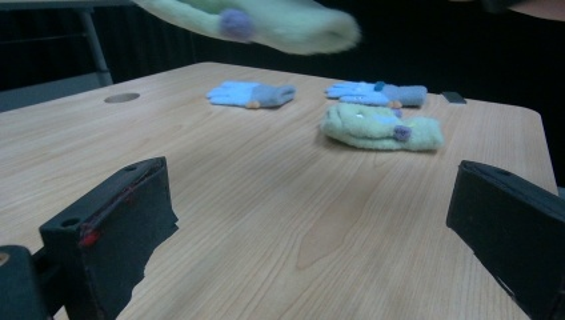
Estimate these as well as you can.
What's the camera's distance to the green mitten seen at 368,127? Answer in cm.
Approximately 27.6 centimetres.
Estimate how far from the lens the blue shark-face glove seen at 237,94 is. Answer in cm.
That's 41.2 centimetres.
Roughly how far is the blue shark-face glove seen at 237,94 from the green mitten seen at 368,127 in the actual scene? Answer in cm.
~20.9 centimetres
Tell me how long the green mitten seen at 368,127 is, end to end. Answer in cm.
Roughly 11.1 centimetres.
